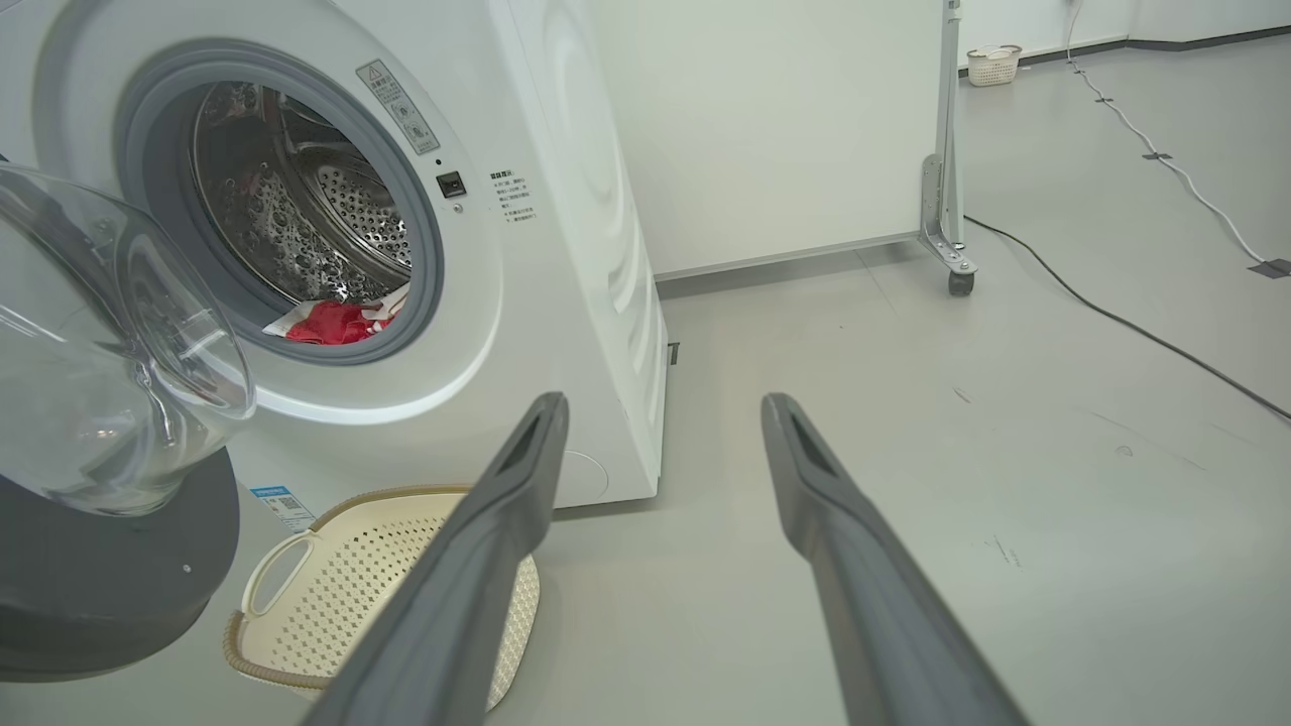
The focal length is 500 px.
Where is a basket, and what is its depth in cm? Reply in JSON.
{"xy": [288, 641], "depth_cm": 52.0}
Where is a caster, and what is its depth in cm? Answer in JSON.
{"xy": [961, 280], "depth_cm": 92.5}
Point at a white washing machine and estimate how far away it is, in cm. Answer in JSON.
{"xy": [419, 172], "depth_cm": 44.8}
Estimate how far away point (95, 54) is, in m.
0.40
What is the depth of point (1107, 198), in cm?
112.7
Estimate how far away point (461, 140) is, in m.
0.41
